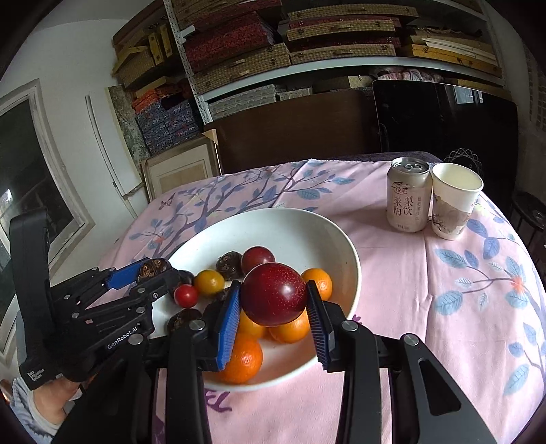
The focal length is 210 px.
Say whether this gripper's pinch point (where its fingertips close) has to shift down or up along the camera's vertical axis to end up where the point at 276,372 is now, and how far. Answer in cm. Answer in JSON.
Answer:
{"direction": "down", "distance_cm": 7.6}

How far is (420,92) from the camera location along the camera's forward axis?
1.972 feet

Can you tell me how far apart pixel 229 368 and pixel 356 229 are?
0.778 ft

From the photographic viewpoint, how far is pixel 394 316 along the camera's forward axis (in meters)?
0.172

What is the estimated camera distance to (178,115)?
1.123 meters

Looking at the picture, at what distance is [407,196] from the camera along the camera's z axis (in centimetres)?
21.8

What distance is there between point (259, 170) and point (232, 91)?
0.780m

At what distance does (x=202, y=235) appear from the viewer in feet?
1.042

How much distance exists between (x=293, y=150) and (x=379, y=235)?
2.914ft

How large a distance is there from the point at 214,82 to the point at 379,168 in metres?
0.998

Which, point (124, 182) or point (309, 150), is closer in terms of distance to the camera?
point (309, 150)

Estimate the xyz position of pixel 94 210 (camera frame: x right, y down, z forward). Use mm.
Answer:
(-1146, -144, 966)

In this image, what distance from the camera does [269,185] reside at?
44.0 centimetres

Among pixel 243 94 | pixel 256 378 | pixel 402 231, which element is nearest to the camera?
pixel 256 378

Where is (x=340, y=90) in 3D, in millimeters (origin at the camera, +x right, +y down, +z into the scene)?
(317, -681, 803)

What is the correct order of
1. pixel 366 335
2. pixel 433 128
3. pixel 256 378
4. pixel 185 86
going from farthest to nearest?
pixel 185 86 → pixel 433 128 → pixel 256 378 → pixel 366 335

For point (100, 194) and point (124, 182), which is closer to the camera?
point (100, 194)

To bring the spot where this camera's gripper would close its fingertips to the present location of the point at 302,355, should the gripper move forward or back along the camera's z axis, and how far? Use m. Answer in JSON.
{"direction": "forward", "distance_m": 0.026}

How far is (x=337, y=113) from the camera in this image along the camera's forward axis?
865mm

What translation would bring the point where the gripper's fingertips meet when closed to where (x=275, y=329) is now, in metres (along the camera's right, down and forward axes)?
(0.000, 0.047, 0.039)

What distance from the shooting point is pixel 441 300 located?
6.25 inches

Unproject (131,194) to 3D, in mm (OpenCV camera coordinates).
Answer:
(-1023, -275, 1244)

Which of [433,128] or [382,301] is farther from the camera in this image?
[433,128]

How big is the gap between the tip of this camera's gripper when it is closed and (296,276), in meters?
0.022

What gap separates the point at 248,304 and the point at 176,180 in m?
1.329

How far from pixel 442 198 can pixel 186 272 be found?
1.074ft

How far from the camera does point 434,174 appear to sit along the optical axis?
0.191m
